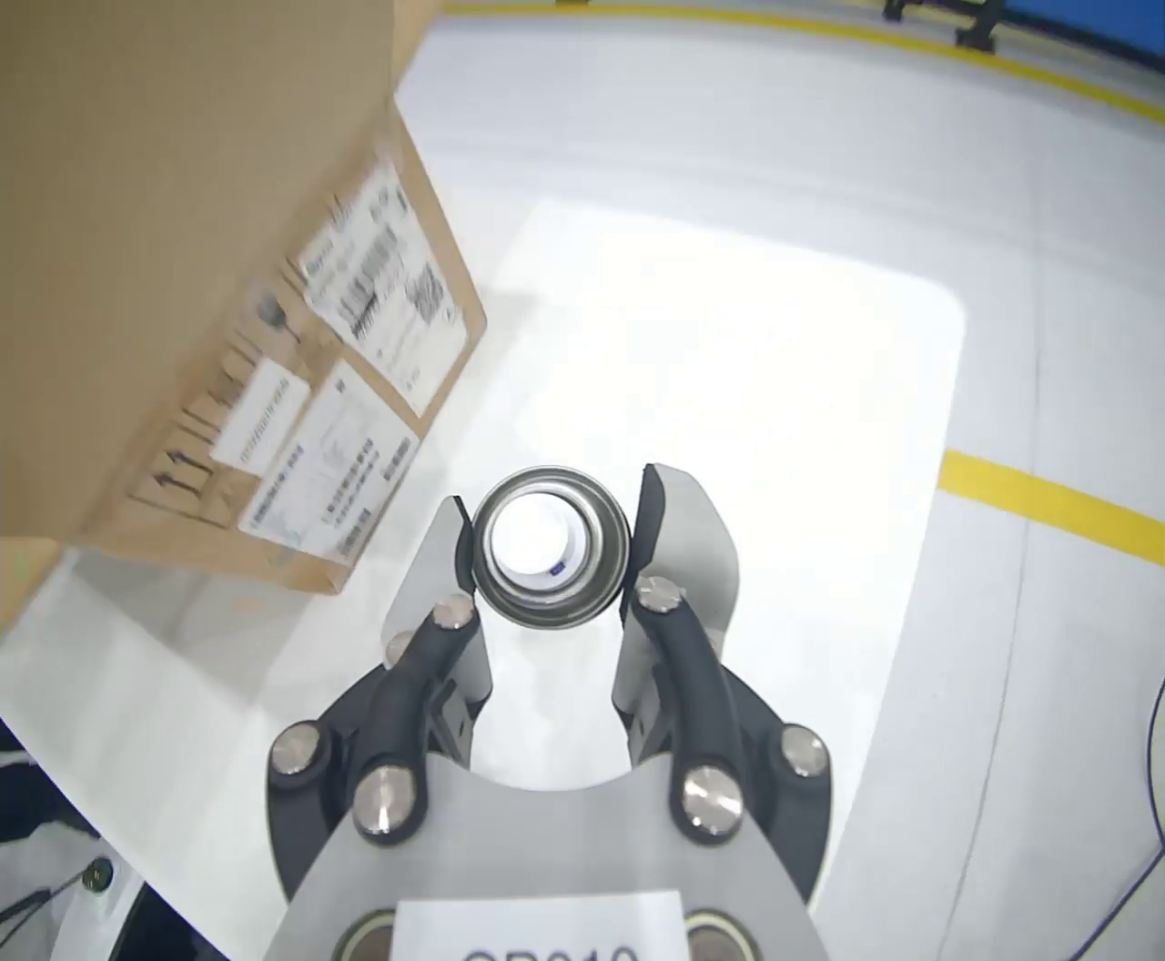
Tell me how far it is between the cardboard box located at x=207, y=168 and the small metal can located at x=552, y=535.
A) 0.168 m
B) 0.315 m
C) 0.089 m
A) 0.168 m

Between the small metal can and the cardboard box located at x=207, y=168, which is further from where the shot was taken?
A) the small metal can
B) the cardboard box
B) the cardboard box

Measure the width of the small metal can from the image.
A) 0.020 m
B) 0.010 m
C) 0.075 m
D) 0.038 m
D) 0.038 m

